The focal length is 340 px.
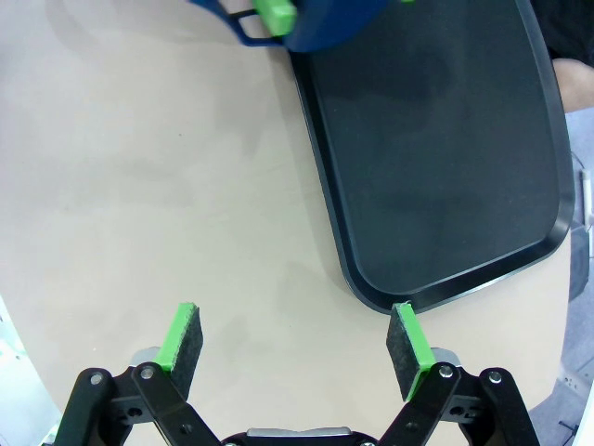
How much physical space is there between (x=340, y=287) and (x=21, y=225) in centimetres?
28.8

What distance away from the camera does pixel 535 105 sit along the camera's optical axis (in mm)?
254

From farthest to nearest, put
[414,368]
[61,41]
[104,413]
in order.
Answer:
1. [61,41]
2. [414,368]
3. [104,413]

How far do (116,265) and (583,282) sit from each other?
1.30 metres

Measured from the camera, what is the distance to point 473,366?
301 mm

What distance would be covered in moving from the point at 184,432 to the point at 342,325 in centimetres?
21.8

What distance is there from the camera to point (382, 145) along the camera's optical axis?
246 millimetres

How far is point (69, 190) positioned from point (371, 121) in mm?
249

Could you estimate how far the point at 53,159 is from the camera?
0.22m

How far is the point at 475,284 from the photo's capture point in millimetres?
267

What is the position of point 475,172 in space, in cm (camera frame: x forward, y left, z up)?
(25.9, -15.3, 5.0)

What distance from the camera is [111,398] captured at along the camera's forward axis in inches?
3.17

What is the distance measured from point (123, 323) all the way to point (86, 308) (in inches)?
1.49

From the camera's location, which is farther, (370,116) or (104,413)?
(370,116)

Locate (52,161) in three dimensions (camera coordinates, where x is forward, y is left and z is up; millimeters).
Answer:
(222, 204, 58)

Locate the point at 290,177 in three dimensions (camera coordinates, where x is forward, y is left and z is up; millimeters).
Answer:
(247, 5, 40)

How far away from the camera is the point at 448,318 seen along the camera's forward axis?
285 millimetres

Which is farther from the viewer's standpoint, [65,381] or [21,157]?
[65,381]

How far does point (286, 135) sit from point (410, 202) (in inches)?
4.36

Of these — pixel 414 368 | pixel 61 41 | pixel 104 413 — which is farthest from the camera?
pixel 61 41

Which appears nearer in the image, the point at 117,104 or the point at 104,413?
the point at 104,413

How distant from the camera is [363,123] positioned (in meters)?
0.24

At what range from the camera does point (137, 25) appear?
21.1 cm
